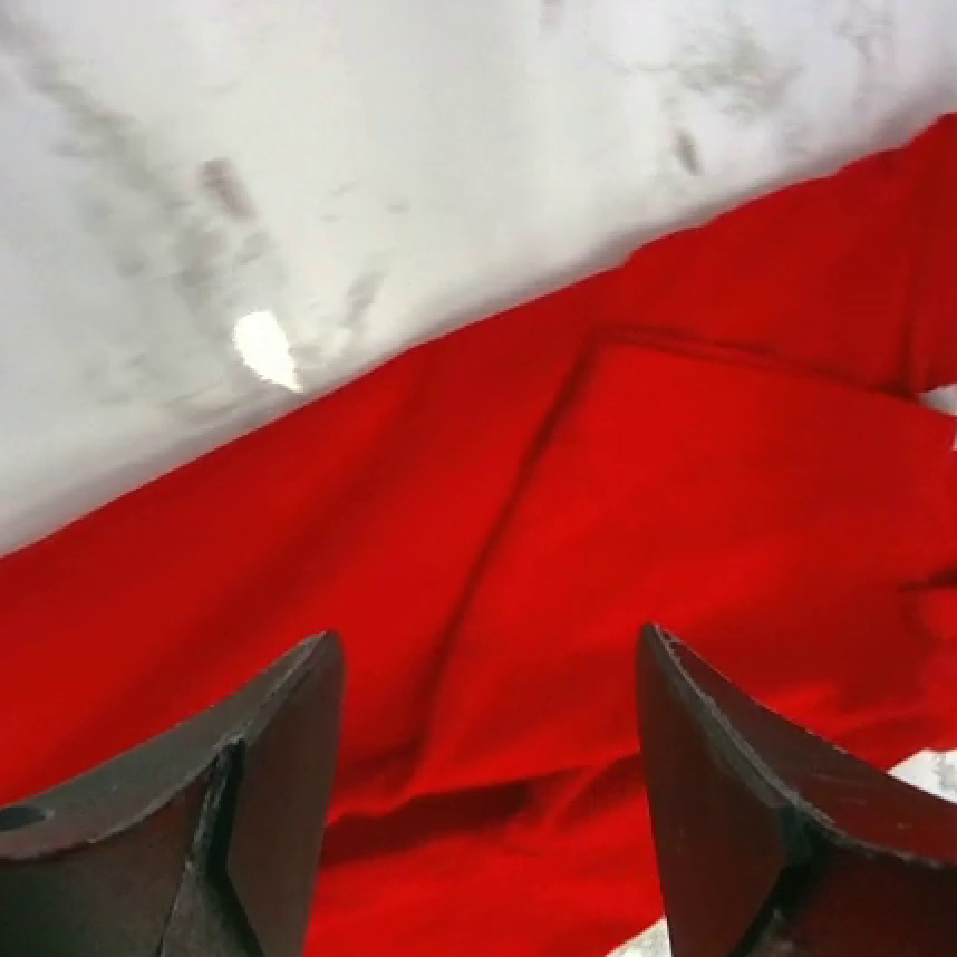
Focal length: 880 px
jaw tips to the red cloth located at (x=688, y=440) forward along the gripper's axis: 4.2 in
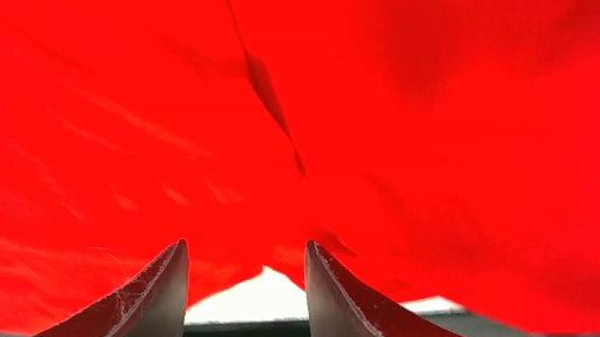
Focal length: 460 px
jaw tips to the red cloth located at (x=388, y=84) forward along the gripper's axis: 2.8 in
